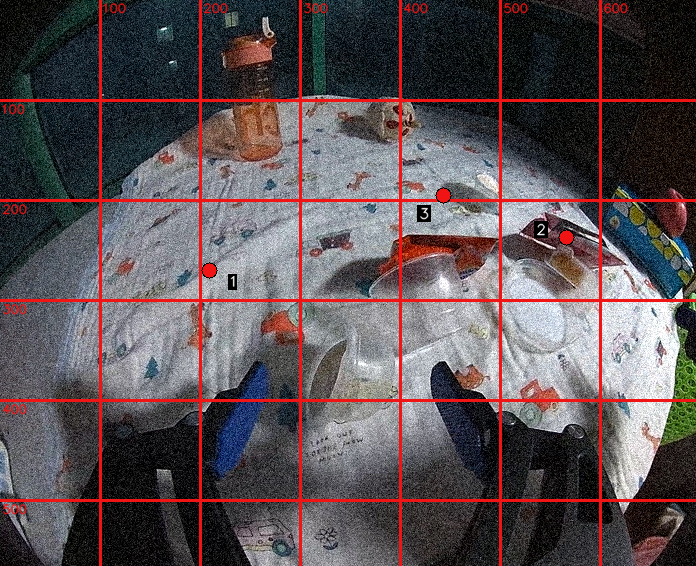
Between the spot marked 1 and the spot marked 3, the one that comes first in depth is the spot marked 1.
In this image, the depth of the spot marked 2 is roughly 19.9 centimeters.
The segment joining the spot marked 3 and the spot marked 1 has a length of 28.5 centimeters.
